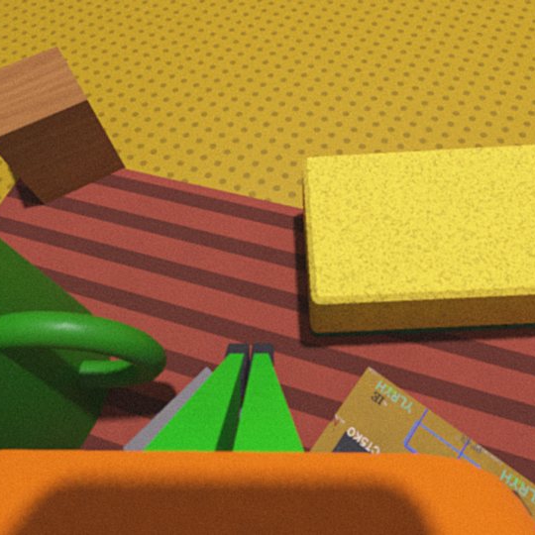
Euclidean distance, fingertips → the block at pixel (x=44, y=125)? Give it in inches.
Estimated at 5.6in.
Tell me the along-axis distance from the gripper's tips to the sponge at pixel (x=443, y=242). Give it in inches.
Around 0.8in to go.
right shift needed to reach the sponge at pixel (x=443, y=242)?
yes
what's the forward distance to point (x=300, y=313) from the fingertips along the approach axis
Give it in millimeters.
It's 44mm.
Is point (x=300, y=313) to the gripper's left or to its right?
It's right for point (x=300, y=313).
